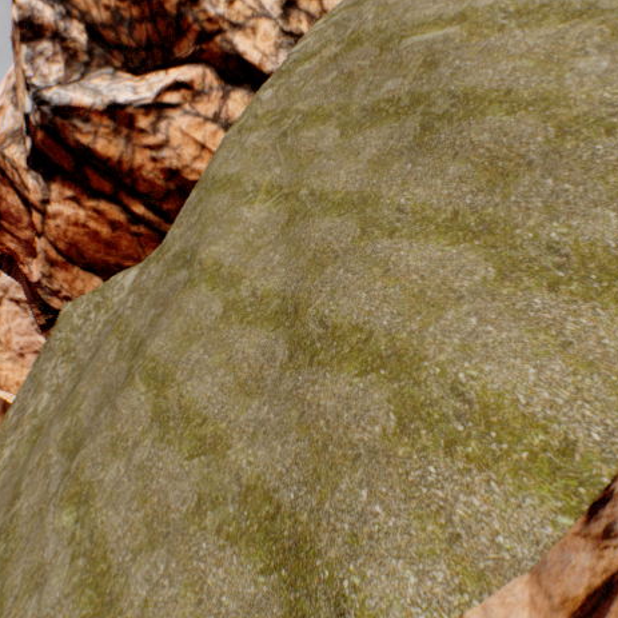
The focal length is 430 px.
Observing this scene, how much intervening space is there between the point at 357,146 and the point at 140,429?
912 centimetres

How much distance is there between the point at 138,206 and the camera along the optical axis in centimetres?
2267

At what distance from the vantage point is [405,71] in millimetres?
11380

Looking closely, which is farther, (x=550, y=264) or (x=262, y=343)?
(x=262, y=343)

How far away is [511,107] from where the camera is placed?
8371 millimetres

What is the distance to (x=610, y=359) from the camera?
5.60 metres

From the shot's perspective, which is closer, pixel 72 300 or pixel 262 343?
pixel 262 343

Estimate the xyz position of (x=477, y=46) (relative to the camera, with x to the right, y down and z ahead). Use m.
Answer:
(4.23, -6.61, 9.98)

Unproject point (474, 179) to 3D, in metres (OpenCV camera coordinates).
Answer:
(3.33, -2.60, 8.17)

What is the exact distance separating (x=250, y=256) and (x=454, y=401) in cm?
749

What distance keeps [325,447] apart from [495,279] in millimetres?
3881

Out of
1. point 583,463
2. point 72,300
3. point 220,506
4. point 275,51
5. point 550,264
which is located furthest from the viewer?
point 72,300

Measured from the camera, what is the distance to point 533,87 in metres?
8.36

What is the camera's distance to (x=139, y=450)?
10395 millimetres

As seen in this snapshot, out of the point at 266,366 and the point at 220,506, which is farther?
the point at 266,366

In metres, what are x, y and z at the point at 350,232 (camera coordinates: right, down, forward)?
(0.97, -1.76, 9.59)

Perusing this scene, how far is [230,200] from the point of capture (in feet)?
47.1

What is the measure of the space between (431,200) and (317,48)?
11314 millimetres

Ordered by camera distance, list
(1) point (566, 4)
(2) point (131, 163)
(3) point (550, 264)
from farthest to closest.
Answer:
1. (2) point (131, 163)
2. (1) point (566, 4)
3. (3) point (550, 264)

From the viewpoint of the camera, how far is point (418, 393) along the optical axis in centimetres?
635

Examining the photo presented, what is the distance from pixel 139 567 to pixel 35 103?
71.3 feet

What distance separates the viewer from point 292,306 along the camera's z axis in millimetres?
9551

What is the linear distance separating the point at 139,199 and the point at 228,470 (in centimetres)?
1818
